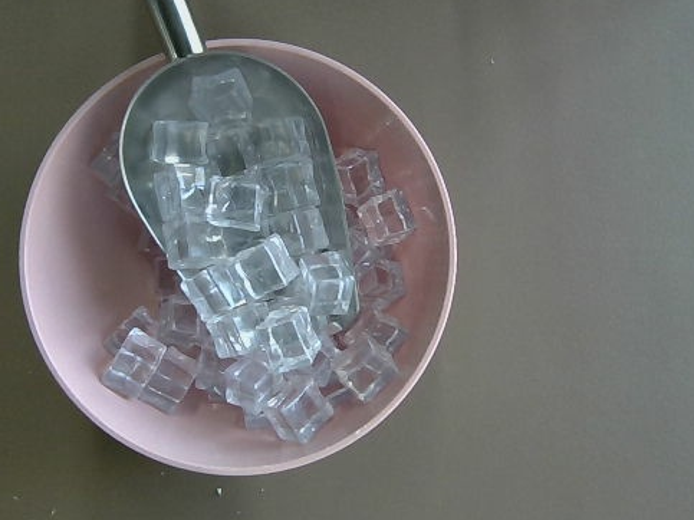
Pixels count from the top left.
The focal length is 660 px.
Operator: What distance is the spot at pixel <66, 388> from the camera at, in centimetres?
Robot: About 29.3 centimetres from the camera.
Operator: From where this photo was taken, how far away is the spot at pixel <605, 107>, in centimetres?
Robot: Estimated at 41.2 centimetres.
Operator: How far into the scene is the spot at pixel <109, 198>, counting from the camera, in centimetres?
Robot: 35.1 centimetres, roughly.
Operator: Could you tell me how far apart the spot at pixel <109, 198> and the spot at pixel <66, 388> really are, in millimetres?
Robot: Roughly 108 millimetres.
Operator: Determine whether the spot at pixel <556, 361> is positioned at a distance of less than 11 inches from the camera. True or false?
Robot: false
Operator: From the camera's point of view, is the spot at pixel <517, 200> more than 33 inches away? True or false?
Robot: false
